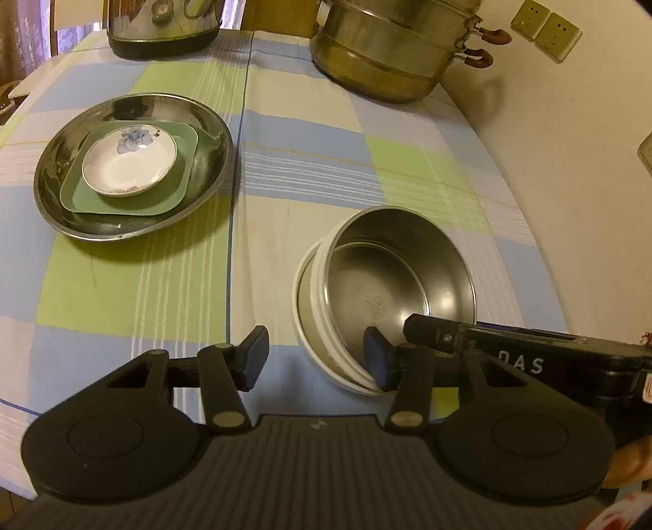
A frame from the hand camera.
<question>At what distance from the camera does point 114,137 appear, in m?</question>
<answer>~0.254 m</answer>
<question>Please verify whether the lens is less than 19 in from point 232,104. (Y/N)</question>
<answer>Y</answer>
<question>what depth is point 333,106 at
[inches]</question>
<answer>~16.3 in</answer>
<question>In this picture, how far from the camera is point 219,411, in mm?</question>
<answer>~62 mm</answer>
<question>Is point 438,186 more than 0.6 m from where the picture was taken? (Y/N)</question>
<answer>N</answer>
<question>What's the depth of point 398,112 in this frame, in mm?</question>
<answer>~465 mm</answer>
